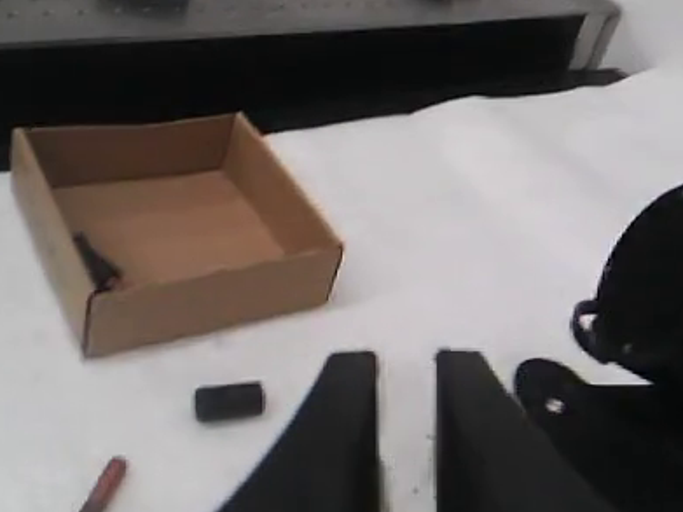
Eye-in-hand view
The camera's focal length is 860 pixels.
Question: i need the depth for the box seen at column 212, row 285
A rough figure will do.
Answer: 19 inches.

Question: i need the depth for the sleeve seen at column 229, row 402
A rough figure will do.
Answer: 18 inches.

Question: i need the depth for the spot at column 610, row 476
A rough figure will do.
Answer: 9 inches.

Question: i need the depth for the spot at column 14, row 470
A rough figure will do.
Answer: 16 inches.

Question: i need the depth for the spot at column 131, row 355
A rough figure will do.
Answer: 19 inches.

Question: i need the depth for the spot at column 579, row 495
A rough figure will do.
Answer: 3 inches.

